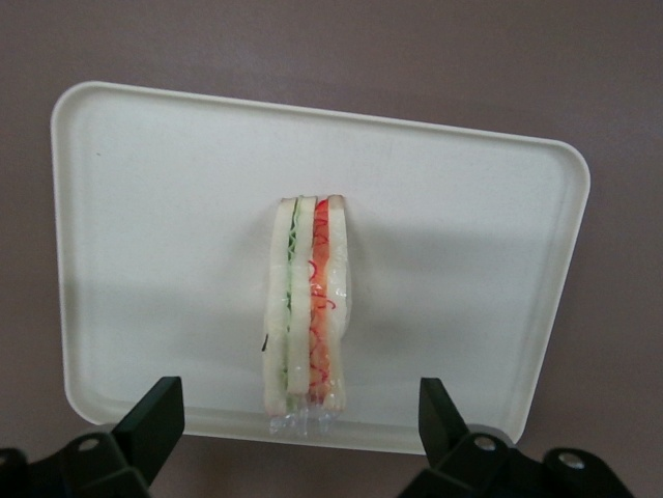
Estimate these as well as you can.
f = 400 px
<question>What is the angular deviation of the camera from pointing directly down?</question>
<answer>13°</answer>
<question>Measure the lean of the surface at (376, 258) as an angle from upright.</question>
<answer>90°</answer>
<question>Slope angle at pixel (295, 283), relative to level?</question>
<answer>43°</answer>
